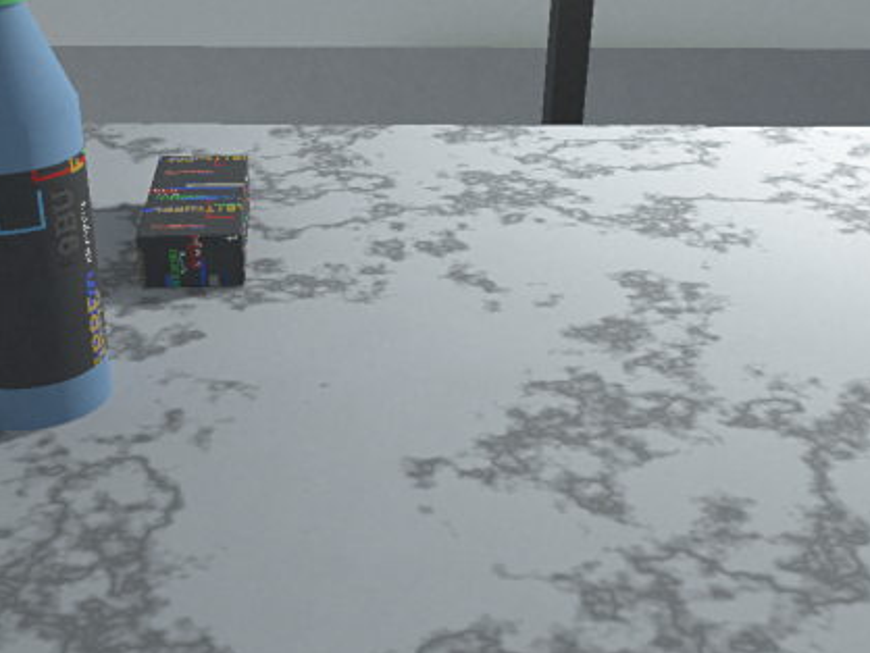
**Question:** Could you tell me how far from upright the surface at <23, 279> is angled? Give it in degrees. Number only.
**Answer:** 0

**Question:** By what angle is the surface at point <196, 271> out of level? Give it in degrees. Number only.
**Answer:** 90

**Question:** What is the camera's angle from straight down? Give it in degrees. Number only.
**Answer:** 64

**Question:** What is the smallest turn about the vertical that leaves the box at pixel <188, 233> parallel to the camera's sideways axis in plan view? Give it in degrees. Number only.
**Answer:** 83

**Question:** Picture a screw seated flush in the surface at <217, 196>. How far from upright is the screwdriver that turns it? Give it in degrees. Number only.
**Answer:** 0

